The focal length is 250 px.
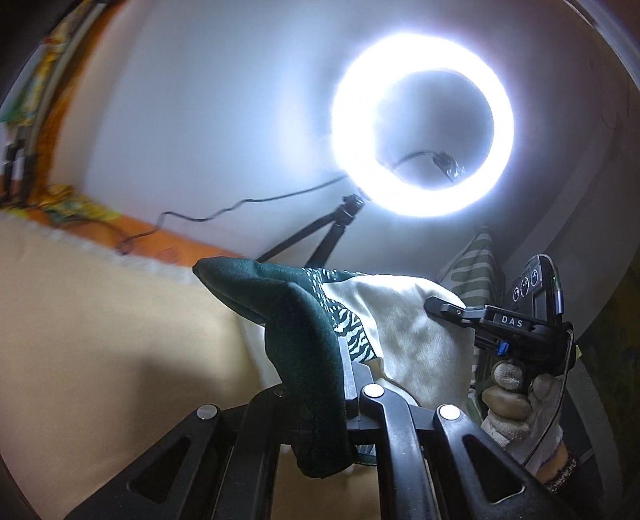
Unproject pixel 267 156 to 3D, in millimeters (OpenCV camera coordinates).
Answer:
(-73, -157, 292)

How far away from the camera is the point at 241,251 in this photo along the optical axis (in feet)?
1.246

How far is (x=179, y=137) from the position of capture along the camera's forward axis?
0.751 ft

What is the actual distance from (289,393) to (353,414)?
0.024 meters

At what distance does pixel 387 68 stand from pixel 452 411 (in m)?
0.308

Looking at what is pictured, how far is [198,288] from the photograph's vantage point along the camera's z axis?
28.8cm

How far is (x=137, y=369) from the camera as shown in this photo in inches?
6.39

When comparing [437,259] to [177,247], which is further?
[437,259]

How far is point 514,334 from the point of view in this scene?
0.496ft

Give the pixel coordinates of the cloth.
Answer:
[304, 340]

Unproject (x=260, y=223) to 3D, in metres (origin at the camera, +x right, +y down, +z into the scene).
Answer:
(-0.095, -0.080, 0.358)

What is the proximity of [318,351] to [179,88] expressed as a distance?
31.2cm

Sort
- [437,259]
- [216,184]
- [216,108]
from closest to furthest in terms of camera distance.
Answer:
1. [216,108]
2. [216,184]
3. [437,259]

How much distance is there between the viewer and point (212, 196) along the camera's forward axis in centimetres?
30.1

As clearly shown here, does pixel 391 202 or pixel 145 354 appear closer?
pixel 145 354

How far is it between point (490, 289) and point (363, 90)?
2.225ft

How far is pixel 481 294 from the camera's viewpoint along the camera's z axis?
24.71 inches

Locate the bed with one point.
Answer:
[100,340]

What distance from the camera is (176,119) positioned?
0.212m
